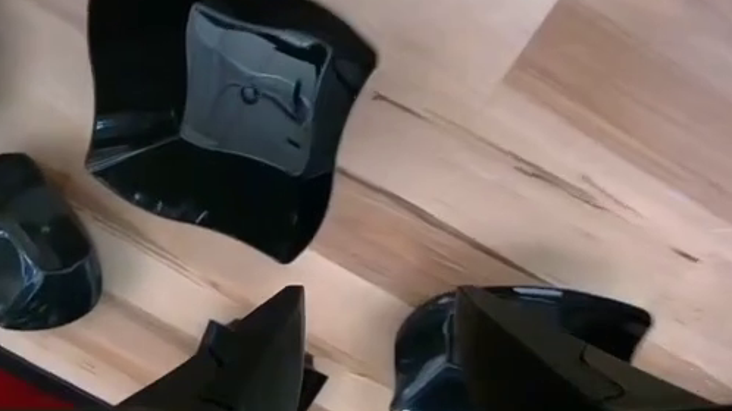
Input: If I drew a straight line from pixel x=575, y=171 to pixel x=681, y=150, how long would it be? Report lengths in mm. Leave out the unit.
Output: 33
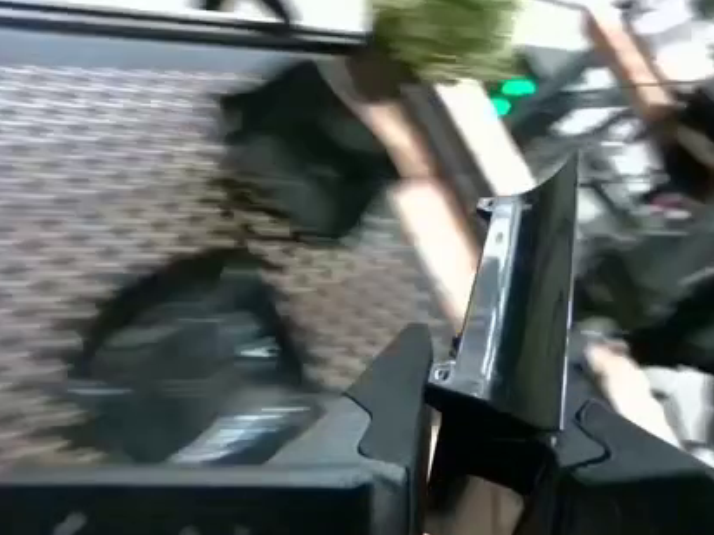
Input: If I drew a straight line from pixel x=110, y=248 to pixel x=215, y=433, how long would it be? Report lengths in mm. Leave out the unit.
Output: 82
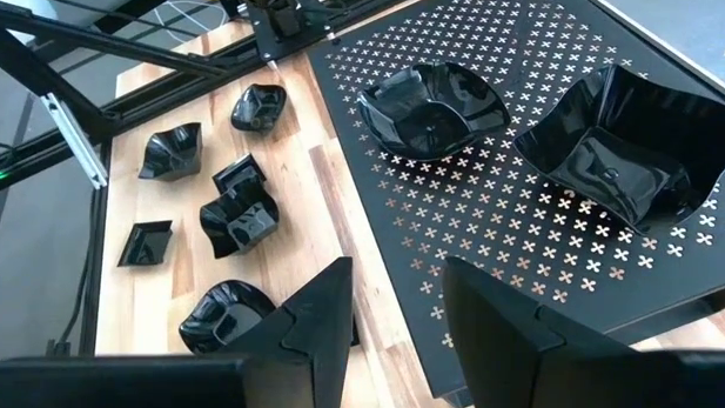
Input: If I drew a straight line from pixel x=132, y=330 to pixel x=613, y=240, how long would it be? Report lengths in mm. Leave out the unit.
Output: 489
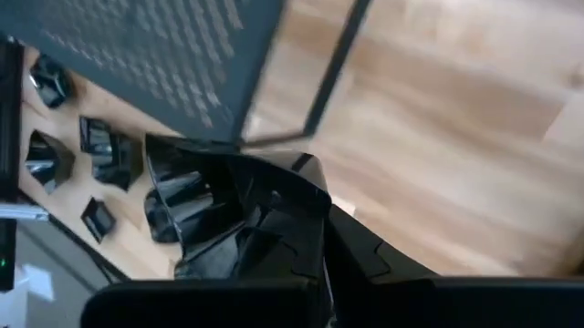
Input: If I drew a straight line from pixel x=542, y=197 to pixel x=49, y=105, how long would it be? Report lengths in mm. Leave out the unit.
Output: 664
